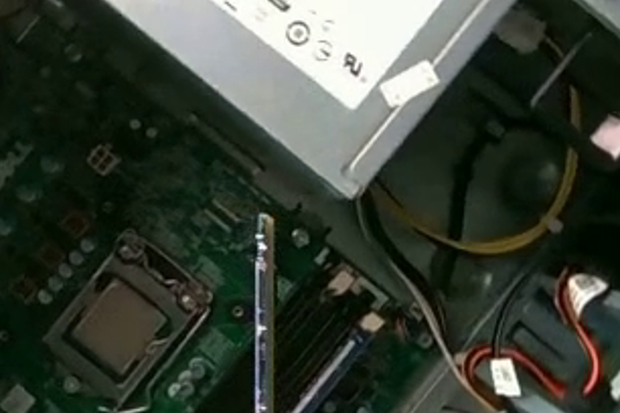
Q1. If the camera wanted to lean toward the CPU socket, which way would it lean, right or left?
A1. left

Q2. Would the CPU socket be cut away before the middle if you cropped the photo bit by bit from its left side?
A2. yes

